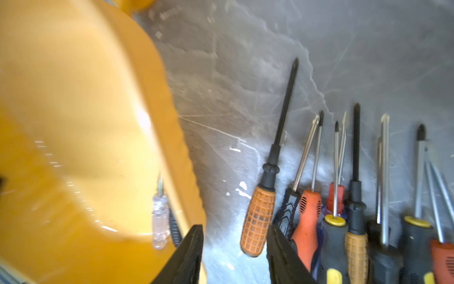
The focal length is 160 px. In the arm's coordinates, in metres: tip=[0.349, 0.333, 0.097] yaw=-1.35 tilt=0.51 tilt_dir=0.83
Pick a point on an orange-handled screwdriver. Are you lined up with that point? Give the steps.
Orange-handled screwdriver: at (257, 218)
Spot straight below the gripper: (252, 193)
Error right in the image: about 0.006 m
Error up in the image: about -0.020 m
Image right, in the arm's axes = (cos(yaw), sin(yaw)) = (cos(-1.35), sin(-1.35)) = (0.219, -0.976)
Image up, in the arm's axes = (-sin(yaw), cos(yaw)) = (0.976, 0.219)
Move = error right * image right + error up * image up = 0.006 * (0.219, -0.976) + (-0.020) * (0.976, 0.219) = (-0.018, -0.010) m
Goal = tip + move = (0.349, 0.333) + (-0.018, -0.010) = (0.331, 0.323) m
Distance to move = sqrt((-0.018)^2 + (-0.010)^2) = 0.021 m
Lined up (within 0.02 m)? 0.021 >= 0.02, so no
